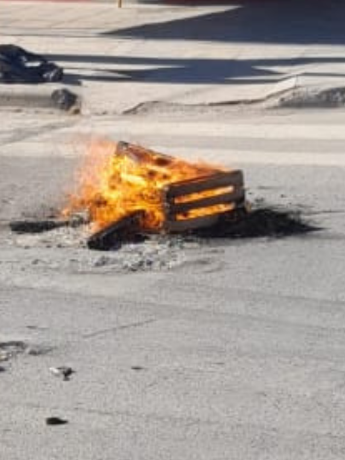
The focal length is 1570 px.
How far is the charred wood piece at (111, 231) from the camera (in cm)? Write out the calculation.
Endpoints: (86, 245), (143, 218)
Actual size ~ 35.1 cm
Size in the image = sqrt((143 - 86)**2 + (245 - 218)**2) = 63 px
Depth = focal length * actual size / size in the image = 1570 * 35.1 / 63 = 874.7 cm
